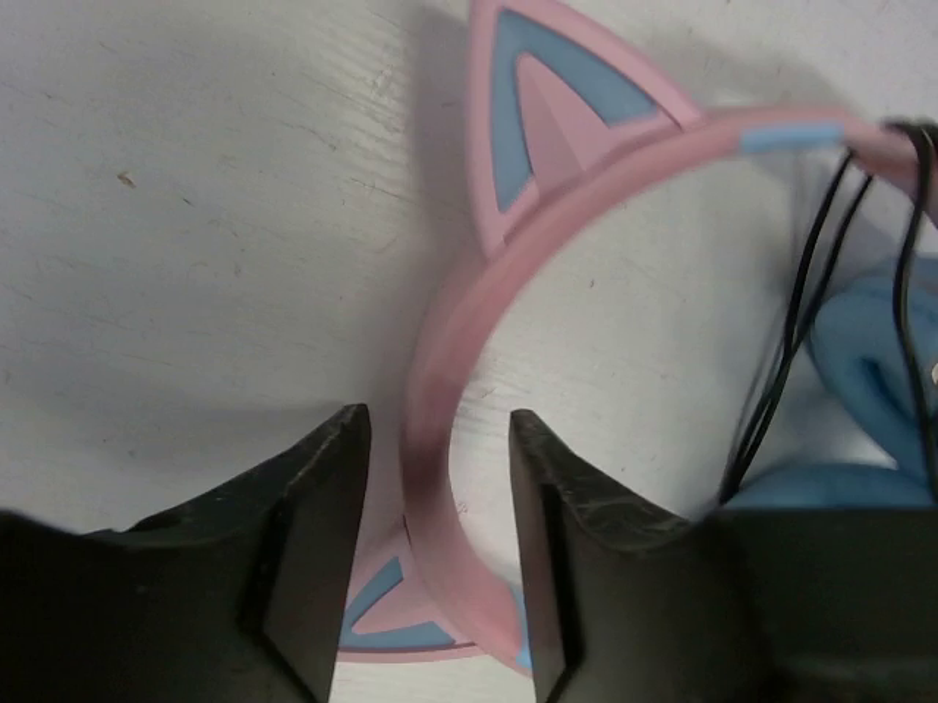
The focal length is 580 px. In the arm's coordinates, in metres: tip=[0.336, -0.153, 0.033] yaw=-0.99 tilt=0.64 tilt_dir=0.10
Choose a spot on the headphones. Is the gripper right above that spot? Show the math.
Headphones: at (586, 160)
Where the gripper would land: (437, 421)
Gap right in the picture ≈ 0.031 m
Gap up in the picture ≈ 0.065 m
Picture right, in the arm's axes = (cos(yaw), sin(yaw)) = (cos(-0.99), sin(-0.99)) = (0.549, -0.836)
Picture up, in the arm's axes = (-sin(yaw), cos(yaw)) = (0.836, 0.549)
Move = gap right · picture right + gap up · picture up = 0.031 · (0.549, -0.836) + 0.065 · (0.836, 0.549) = (0.071, 0.010) m
Target = tip + move = (0.336, -0.153) + (0.071, 0.010) = (0.407, -0.143) m
Distance to move = √(0.071² + 0.010²) = 0.072 m
Lined up (within 0.02 m)? 0.072 ≥ 0.02, so no
